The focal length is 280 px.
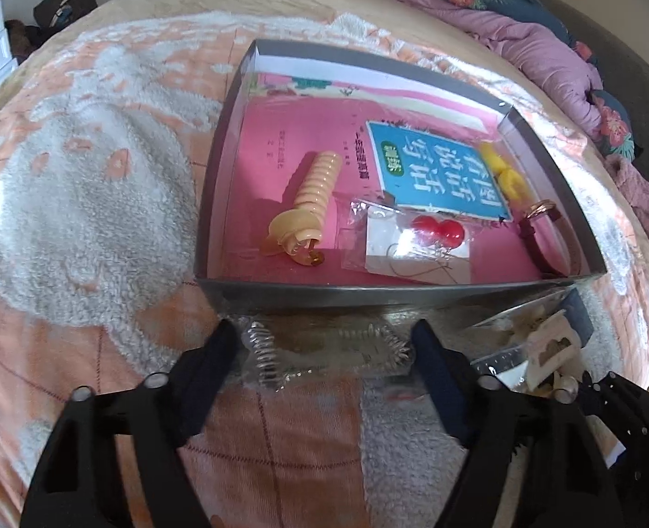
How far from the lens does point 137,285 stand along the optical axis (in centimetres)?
11.5

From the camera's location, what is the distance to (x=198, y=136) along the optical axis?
0.166 m

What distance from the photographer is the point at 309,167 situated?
0.560 ft

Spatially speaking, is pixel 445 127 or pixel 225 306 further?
pixel 445 127

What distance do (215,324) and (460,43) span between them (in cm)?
95.1

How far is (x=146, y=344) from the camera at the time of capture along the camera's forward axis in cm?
10.3

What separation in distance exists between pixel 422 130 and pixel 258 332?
21.3cm

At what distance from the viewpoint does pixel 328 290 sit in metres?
0.099

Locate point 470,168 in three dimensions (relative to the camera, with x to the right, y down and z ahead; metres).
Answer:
(0.126, -0.081, 0.210)

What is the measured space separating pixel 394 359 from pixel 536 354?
9.3cm

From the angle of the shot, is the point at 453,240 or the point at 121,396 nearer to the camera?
the point at 121,396

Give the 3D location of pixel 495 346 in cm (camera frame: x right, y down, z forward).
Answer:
(8.4, 4.1, 11.7)

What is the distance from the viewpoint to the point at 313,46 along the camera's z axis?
20.1cm

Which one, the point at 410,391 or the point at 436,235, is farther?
the point at 436,235

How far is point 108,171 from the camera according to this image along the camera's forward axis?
13.6cm

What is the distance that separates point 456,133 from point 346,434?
0.870 feet

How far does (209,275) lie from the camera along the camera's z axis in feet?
0.334

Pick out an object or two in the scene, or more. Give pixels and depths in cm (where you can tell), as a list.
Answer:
- dark-strapped wristwatch [541,223]: 19.8 cm
- blue booklet [437,173]: 19.3 cm
- grey tray [212,182]: 11.5 cm
- orange spiral hair tie [308,205]
